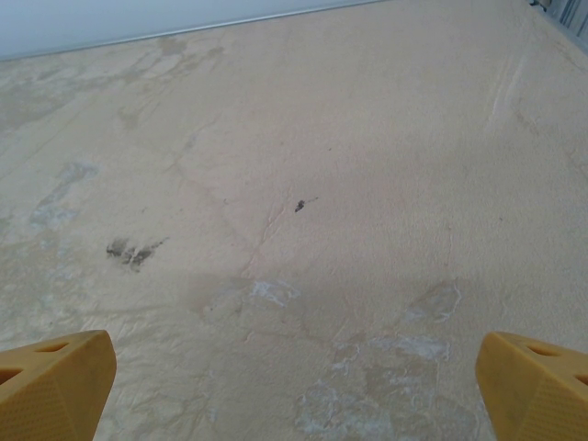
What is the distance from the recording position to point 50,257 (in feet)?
0.681

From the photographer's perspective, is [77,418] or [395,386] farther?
[395,386]

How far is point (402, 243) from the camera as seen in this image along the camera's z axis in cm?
18.4

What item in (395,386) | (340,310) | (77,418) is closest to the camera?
(77,418)

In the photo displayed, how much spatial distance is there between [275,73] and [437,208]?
180 millimetres

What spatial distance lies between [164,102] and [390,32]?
0.205 m

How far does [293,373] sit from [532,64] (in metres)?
0.275

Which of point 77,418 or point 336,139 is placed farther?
point 336,139

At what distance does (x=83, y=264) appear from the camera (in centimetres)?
20.2

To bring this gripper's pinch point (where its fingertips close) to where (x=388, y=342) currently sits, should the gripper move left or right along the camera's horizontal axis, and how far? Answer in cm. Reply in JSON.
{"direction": "right", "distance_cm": 4.1}

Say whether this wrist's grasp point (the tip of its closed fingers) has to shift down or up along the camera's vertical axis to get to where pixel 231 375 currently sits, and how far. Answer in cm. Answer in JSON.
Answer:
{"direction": "down", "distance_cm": 3.4}

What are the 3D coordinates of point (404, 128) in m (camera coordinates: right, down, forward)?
(0.075, -0.060, 0.238)

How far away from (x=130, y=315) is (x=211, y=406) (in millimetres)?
63

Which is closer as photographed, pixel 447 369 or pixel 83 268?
pixel 447 369

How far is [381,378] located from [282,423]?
44mm

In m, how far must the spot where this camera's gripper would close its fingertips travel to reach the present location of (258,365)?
0.071

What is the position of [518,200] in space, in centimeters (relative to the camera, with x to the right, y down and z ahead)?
(12.1, -0.9, 19.2)

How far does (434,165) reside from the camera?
0.215 meters

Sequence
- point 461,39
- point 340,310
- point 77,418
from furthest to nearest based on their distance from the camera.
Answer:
point 461,39, point 340,310, point 77,418

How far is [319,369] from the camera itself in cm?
15.2

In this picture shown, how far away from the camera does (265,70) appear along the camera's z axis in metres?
0.305

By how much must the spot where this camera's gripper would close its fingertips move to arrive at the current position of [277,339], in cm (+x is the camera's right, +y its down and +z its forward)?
(-0.7, 2.1, 6.8)

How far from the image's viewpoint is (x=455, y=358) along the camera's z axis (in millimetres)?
148

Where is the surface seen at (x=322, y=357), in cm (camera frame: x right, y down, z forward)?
(1.3, 6.0, 15.5)

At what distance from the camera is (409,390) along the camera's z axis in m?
0.143

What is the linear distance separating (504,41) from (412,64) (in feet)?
0.259

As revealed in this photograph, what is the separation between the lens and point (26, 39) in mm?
450
